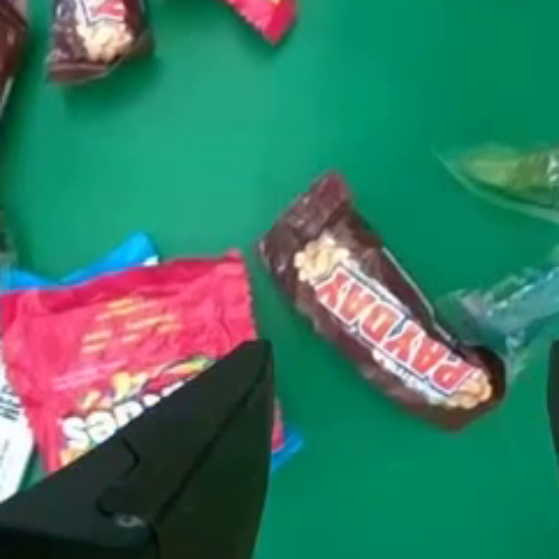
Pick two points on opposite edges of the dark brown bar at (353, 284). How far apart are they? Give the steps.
Physical size ≈ 9.4 cm
Edge pixels: (288, 209), (471, 418)
Size in pixels = √((471 − 288)² + (418 − 209)²) = 278 px
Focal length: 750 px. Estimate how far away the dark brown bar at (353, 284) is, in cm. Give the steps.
Depth = focal length × physical size ÷ size in pixels = 750 × 9.4 ÷ 278 = 25.4 cm
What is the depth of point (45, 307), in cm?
24.7
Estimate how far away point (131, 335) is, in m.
0.24
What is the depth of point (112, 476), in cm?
6.6
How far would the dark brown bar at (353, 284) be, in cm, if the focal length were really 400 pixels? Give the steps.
Depth = focal length × physical size ÷ size in pixels = 400 × 9.4 ÷ 278 = 13.5 cm
